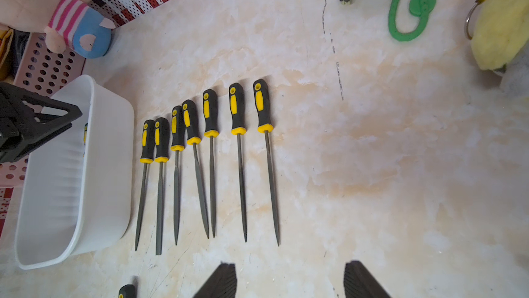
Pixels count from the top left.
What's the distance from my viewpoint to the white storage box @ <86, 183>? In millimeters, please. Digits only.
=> 255
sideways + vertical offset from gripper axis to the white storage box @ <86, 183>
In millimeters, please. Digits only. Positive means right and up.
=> [-249, -50]
